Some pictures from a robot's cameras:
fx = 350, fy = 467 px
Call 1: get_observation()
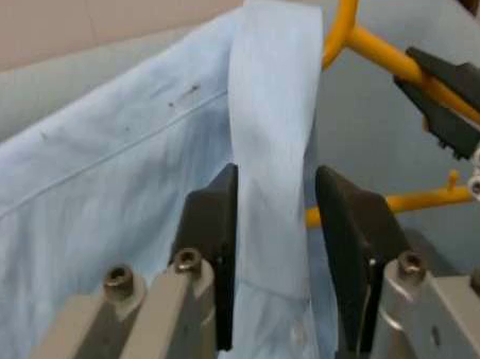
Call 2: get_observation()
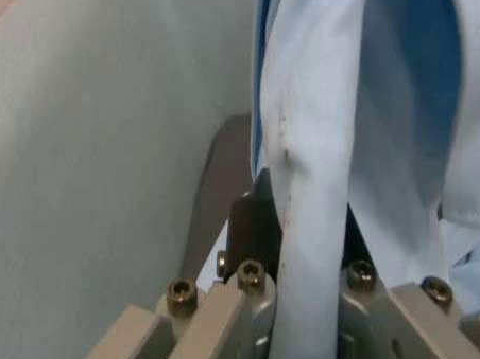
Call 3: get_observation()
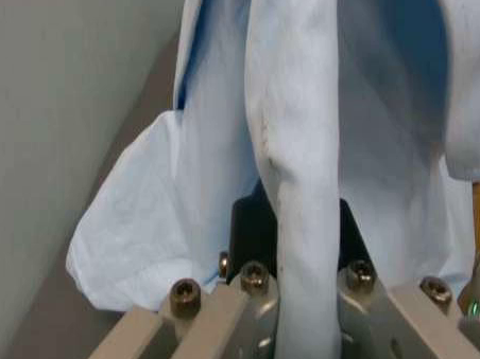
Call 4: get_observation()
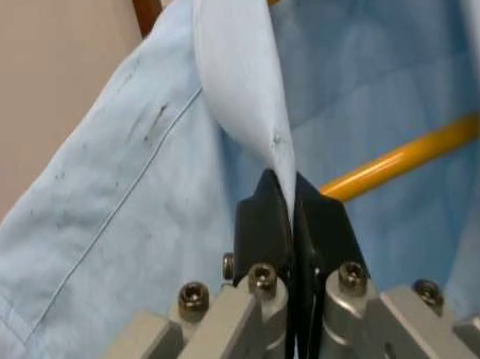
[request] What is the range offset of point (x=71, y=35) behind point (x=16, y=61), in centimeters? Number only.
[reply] 8.5
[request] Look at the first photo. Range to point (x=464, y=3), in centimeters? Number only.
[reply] 66.3
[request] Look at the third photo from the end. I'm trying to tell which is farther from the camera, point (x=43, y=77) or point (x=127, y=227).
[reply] point (x=127, y=227)
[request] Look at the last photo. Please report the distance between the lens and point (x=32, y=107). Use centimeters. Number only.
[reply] 54.6
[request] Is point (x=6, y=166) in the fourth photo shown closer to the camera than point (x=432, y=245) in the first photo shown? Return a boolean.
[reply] True
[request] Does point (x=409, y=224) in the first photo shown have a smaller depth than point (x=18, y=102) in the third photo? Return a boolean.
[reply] False
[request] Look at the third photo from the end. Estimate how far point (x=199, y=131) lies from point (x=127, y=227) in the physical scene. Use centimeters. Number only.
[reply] 25.4
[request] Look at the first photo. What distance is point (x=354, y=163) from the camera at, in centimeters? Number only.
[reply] 68.3
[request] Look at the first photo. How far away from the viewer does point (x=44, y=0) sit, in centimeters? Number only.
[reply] 46.6
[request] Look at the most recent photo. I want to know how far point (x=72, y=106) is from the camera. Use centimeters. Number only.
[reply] 59.8
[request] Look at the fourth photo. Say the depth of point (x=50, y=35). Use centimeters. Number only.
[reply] 59.2
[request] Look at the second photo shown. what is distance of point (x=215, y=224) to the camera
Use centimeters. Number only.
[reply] 65.0
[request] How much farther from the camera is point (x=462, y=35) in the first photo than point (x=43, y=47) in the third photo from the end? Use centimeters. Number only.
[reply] 15.4
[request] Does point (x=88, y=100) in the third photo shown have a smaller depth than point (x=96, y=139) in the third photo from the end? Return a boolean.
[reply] False
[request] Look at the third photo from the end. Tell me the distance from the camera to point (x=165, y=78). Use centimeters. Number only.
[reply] 65.0
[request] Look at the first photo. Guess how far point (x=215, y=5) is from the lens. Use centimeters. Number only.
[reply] 54.4
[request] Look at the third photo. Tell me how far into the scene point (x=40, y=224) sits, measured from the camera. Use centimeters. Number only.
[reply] 56.3
